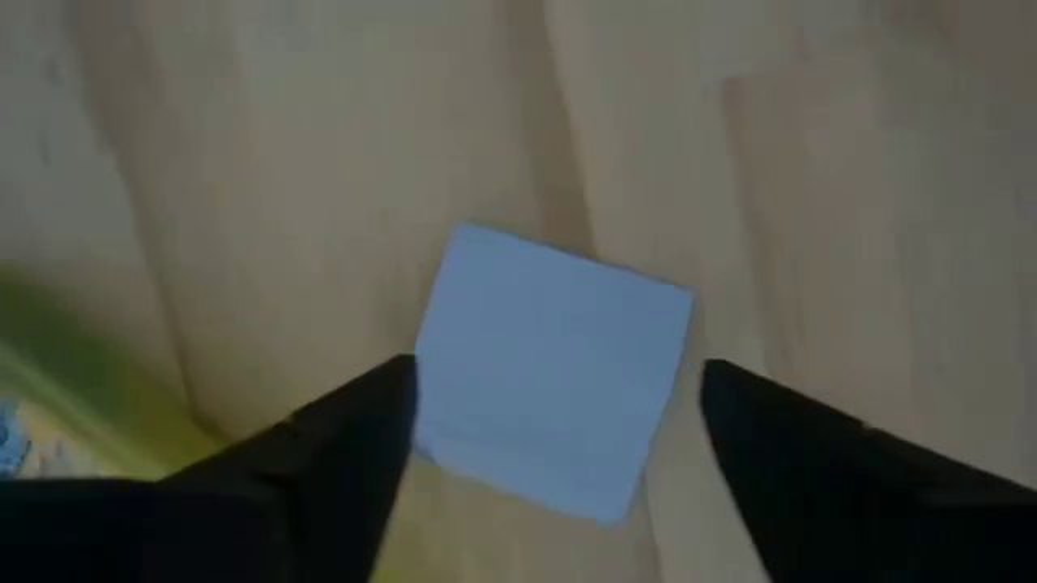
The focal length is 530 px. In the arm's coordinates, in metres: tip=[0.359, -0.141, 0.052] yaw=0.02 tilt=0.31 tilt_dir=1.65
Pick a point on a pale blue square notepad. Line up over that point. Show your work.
Pale blue square notepad: at (535, 314)
Spot straight below the gripper: (559, 354)
Error right in the picture ≈ -0.008 m
Error up in the picture ≈ 0.012 m
Picture right, in the arm's axes = (cos(yaw), sin(yaw)) = (cos(0.02), sin(0.02)) = (1.000, 0.020)
Picture up, in the arm's axes = (-sin(yaw), cos(yaw)) = (-0.020, 1.000)
Move = error right * picture right + error up * picture up = -0.008 * (1.000, 0.020) + 0.012 * (-0.020, 1.000) = (-0.008, 0.012) m
New position = tip + move = (0.359, -0.141) + (-0.008, 0.012) = (0.351, -0.129) m
Length of the move = sqrt((-0.008)^2 + 0.012^2) = 0.014 m
Lined up already (within 0.02 m)? 0.014 < 0.02, so yes
